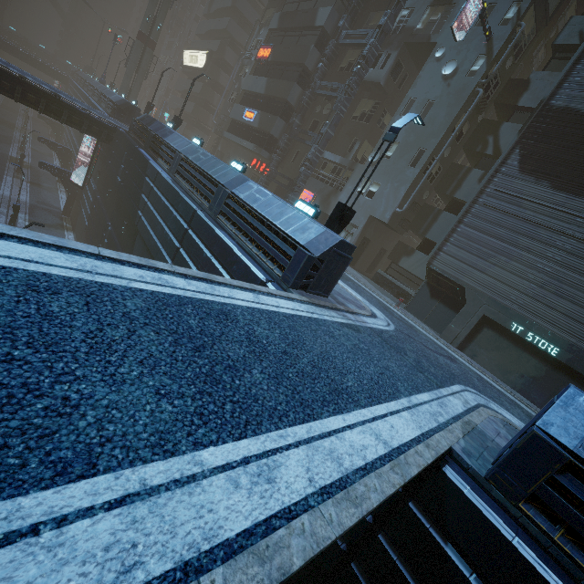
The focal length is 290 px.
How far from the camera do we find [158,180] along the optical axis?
53.2 feet

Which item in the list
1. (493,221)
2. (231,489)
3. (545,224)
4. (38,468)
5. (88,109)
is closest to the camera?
(38,468)

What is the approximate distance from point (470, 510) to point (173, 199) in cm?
1530

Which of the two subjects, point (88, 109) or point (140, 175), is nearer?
point (140, 175)

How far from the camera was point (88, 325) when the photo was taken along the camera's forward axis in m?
3.25

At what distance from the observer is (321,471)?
320 cm

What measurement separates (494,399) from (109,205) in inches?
1063

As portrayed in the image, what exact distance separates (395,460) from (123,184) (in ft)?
78.1

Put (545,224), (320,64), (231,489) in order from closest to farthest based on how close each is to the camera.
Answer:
(231,489), (545,224), (320,64)

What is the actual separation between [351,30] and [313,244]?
2445cm

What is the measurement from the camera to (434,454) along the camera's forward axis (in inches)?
185

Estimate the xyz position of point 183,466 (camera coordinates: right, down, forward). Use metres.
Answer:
(-0.90, 1.46, 2.43)

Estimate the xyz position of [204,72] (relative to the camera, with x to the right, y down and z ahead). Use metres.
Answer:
(-12.97, -32.67, 43.47)

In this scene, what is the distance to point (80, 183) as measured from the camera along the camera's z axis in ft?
105

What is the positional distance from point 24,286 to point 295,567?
3831 mm

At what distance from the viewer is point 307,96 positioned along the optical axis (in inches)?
990

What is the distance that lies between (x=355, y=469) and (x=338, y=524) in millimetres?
886

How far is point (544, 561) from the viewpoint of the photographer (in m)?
4.11

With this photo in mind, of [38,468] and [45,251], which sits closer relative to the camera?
[38,468]

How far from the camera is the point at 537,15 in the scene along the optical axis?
691 inches

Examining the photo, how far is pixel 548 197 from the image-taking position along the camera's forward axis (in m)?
13.5

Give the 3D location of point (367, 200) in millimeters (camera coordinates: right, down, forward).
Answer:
(5615, -6841, 21781)

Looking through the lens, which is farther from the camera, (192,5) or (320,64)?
(192,5)
